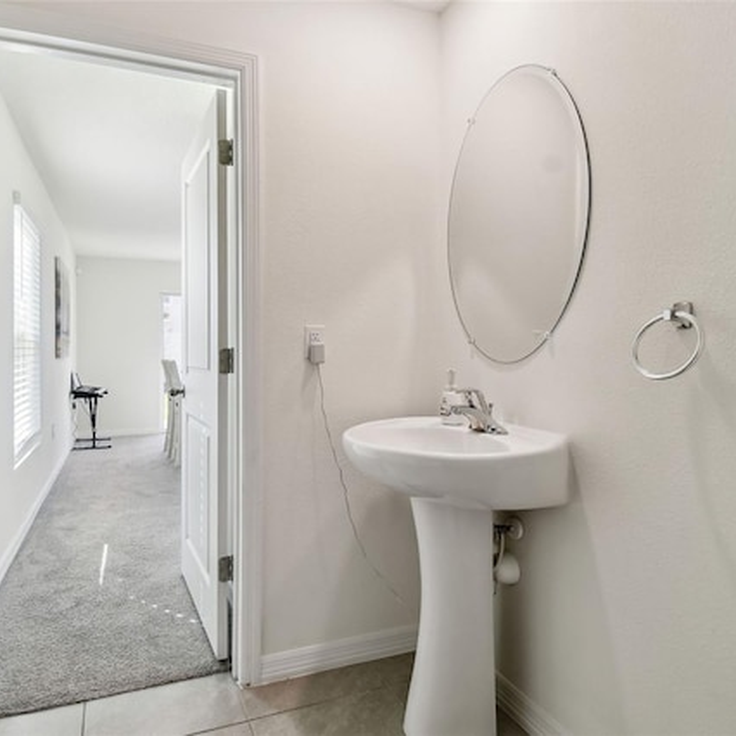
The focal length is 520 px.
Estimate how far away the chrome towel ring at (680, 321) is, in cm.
107.1
